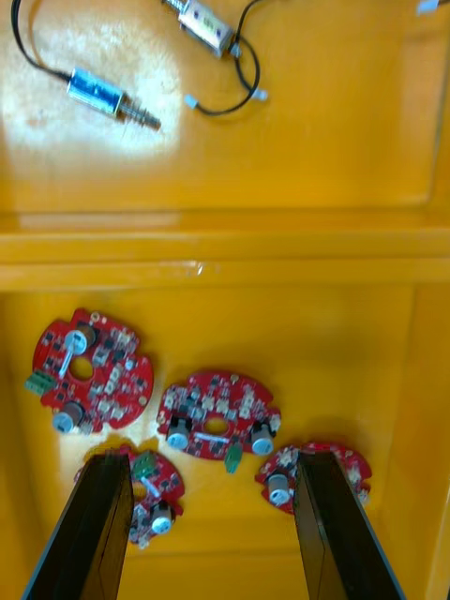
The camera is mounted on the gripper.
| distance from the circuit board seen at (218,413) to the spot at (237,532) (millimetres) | 133 |
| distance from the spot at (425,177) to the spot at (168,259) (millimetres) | 182 |
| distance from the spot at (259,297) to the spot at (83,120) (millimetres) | 162 |
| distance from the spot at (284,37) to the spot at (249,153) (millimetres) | 68 |
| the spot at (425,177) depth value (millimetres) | 243 |
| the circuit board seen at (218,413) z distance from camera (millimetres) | 279 |
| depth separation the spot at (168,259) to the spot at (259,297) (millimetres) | 74 |
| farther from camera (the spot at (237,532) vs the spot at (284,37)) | spot at (237,532) |
